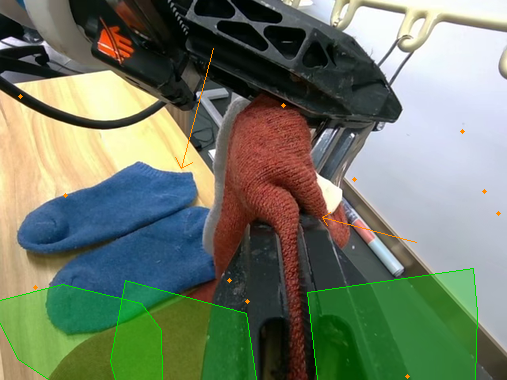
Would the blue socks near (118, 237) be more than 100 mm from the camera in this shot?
yes
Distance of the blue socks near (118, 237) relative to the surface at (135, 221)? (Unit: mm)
around 23 mm
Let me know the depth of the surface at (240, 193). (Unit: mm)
around 89 mm
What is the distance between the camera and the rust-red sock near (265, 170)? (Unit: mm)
around 86 mm
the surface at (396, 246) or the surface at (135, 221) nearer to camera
the surface at (135, 221)
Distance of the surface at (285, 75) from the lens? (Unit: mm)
around 96 mm
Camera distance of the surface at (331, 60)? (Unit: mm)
around 96 mm
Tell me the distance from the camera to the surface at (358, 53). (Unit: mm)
around 97 mm
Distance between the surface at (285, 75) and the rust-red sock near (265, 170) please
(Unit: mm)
around 32 mm
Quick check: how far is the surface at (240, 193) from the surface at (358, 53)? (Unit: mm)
around 58 mm
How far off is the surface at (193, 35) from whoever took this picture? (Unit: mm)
around 95 mm
